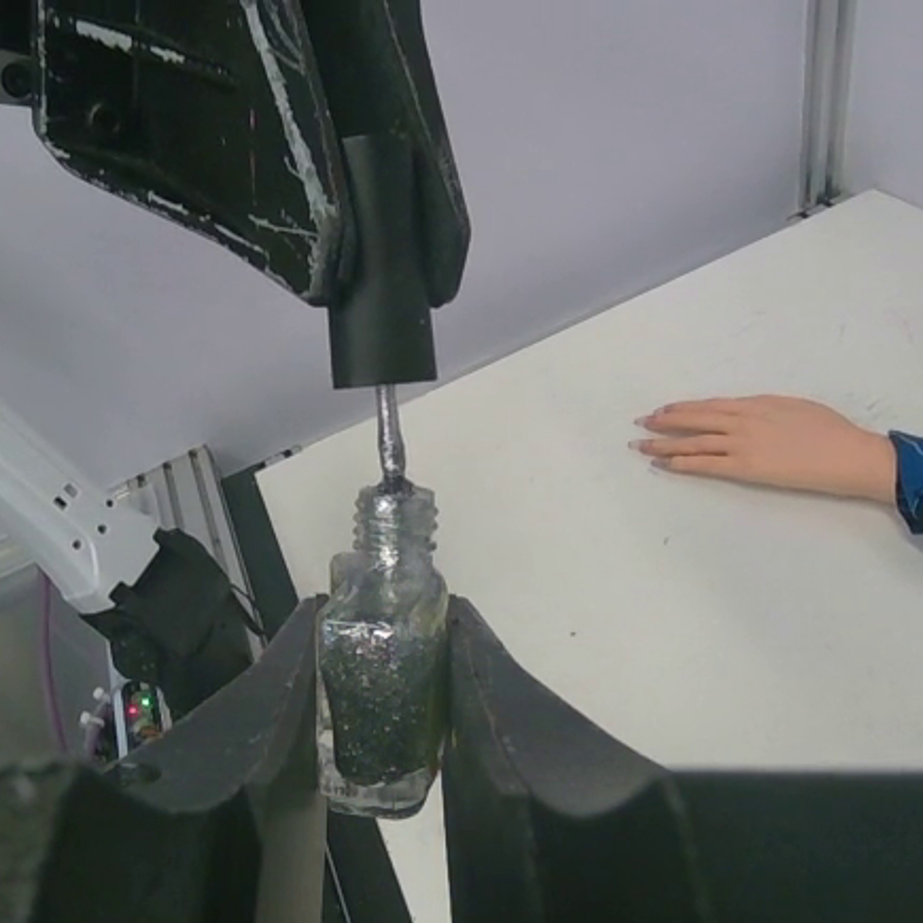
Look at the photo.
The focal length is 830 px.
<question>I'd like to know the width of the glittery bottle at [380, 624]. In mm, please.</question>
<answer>17 mm</answer>
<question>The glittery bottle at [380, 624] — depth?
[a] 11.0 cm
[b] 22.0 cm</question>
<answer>[a] 11.0 cm</answer>
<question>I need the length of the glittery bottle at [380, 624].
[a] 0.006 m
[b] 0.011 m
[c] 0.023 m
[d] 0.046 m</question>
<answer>[d] 0.046 m</answer>
